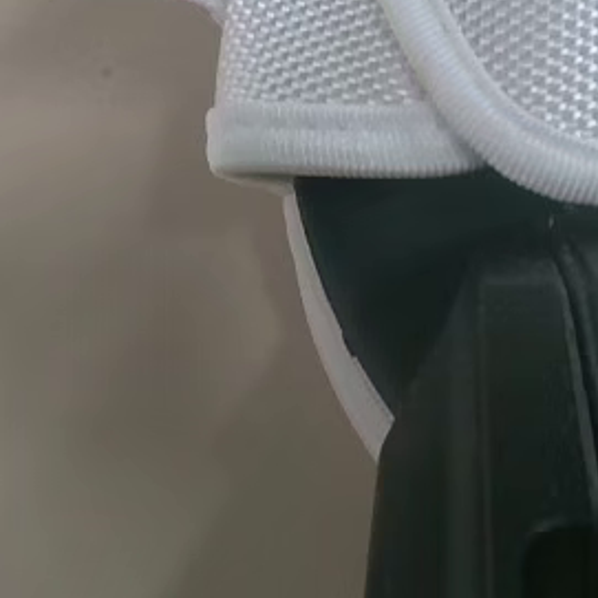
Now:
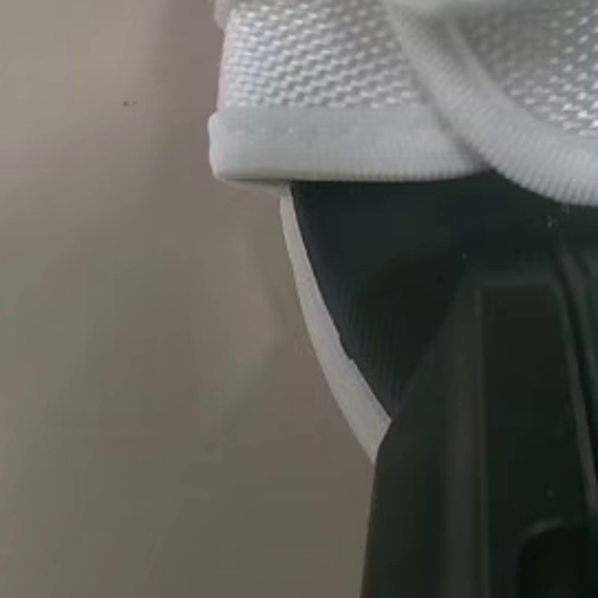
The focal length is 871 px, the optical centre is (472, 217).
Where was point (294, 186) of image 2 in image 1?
[296, 183]
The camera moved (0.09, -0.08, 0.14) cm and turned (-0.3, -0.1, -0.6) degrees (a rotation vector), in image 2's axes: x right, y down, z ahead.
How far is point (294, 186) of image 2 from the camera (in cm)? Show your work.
In image 1: (296, 183)
Lens distortion: small
Corrected for the turn = (296, 183) rotated by (0.3, 0.1, 0.6) degrees = (298, 177)
Parallax in y = 177 − 186 = -9 px, too small to triangulate
Depth by eye ≈ 9.8 cm
